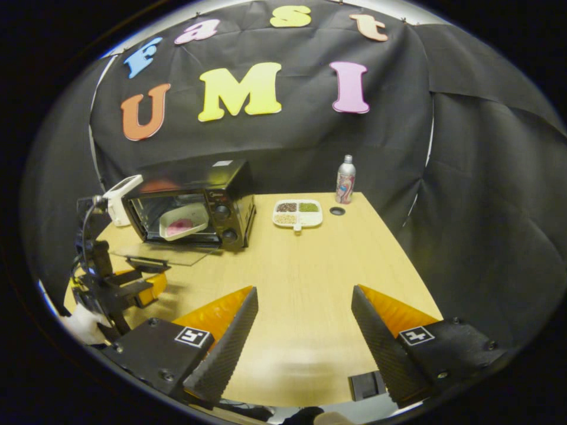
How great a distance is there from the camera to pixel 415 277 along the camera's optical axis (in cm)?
34.2

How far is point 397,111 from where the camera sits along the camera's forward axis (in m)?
0.60

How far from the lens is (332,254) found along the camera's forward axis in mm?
448

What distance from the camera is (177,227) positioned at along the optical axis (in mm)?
475

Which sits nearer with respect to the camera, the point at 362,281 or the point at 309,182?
the point at 362,281

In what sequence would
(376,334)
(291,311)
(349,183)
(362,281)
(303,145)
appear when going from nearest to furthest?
(376,334), (291,311), (362,281), (349,183), (303,145)

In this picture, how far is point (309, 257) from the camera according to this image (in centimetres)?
44.2

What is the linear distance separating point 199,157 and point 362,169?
71.6 cm

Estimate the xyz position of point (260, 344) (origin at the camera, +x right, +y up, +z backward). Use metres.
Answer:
(-0.047, -0.256, -0.248)

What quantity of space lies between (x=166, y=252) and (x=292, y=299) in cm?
39.1

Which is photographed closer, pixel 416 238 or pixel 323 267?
pixel 323 267

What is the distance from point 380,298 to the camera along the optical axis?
108mm

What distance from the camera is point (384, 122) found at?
64.2cm

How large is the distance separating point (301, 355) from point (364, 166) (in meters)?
0.80

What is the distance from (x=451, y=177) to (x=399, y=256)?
0.53 meters

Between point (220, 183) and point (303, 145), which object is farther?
point (303, 145)

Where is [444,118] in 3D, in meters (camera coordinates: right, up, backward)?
(0.694, 0.487, -0.494)

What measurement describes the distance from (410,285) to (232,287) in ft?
1.31

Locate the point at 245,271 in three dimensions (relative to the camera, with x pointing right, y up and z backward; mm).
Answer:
(-88, -153, -407)

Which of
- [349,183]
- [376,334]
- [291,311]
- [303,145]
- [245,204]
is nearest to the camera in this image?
[376,334]

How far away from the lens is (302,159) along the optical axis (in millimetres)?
762

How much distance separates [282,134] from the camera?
27.93 inches

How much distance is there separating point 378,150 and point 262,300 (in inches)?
30.70
